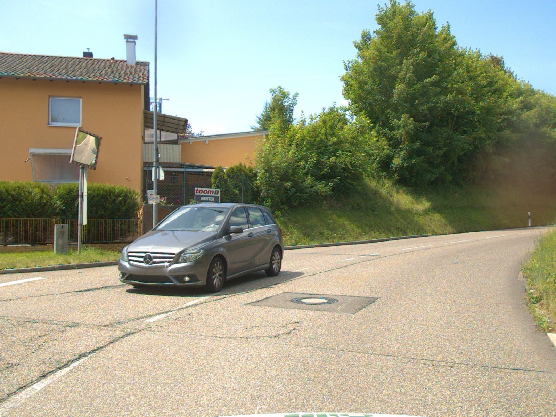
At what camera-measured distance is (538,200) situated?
48.5 meters

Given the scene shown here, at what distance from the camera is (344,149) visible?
29112 millimetres

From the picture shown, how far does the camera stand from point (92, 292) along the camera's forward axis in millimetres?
9847

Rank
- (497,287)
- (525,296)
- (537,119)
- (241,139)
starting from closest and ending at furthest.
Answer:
1. (525,296)
2. (497,287)
3. (241,139)
4. (537,119)

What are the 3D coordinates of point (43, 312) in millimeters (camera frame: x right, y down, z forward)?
(-3217, 1365, 7857)

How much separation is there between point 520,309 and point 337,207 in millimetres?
19692

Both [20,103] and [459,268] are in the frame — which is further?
[20,103]

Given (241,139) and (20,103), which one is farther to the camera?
(241,139)

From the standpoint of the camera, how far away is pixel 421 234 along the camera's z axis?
28.6 m

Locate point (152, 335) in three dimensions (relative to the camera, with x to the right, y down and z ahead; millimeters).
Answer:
(-1421, 1369, 6416)

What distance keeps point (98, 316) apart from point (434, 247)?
1497cm

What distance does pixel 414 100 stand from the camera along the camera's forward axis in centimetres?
3557

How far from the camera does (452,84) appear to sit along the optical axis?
35603 mm

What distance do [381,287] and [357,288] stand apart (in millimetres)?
473

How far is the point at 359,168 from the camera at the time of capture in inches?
1166

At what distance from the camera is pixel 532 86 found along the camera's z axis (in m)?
57.1

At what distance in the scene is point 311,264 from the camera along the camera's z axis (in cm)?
1465

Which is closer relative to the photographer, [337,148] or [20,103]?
[20,103]

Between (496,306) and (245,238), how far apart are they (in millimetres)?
4871

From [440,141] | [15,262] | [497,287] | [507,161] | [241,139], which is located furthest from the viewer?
[507,161]

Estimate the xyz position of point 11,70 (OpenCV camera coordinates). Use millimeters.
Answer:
(-11132, -5509, 23845)

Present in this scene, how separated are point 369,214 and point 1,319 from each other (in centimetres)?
2341

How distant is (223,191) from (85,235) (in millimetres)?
5837
